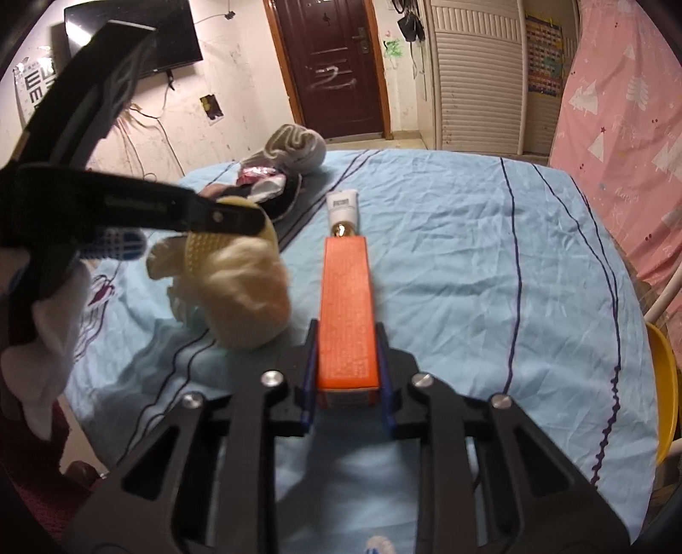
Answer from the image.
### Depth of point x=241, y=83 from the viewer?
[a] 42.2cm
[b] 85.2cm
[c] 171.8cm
c

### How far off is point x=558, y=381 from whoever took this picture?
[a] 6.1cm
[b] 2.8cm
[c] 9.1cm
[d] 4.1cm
c

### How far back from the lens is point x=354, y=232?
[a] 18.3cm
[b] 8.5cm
a

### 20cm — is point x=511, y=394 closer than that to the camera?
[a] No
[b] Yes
b

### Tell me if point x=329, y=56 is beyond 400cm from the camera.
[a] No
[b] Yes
a

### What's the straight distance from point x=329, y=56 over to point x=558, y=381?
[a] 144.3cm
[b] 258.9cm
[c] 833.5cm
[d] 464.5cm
b

